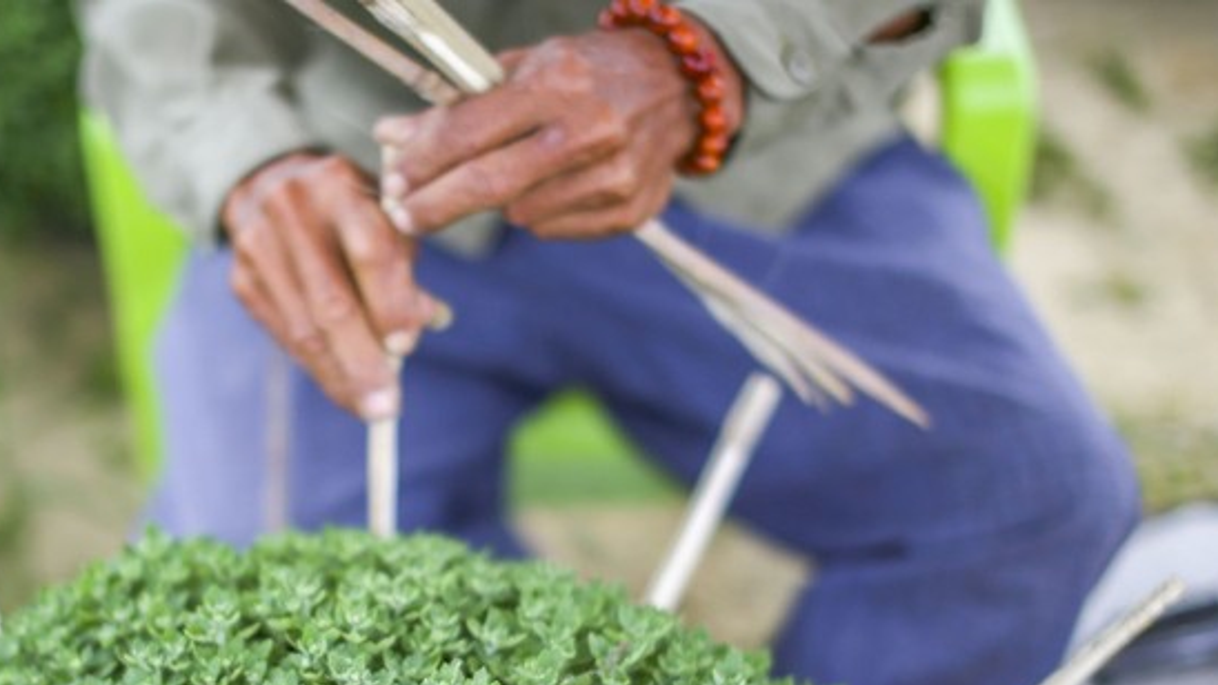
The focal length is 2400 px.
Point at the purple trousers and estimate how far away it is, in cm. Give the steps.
Location: (819, 481)
Opposite edges: (158, 348), (1132, 494)
Apparent size = sqrt((1132 - 158)^2 + (494 - 348)^2) = 985 px
True size ≈ 54.6 cm
Depth = focal length * true size / apparent size = 2400 * 54.6 / 985 = 133.0 cm
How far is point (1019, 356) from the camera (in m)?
1.268
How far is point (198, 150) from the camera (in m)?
1.222
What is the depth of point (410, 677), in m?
0.977
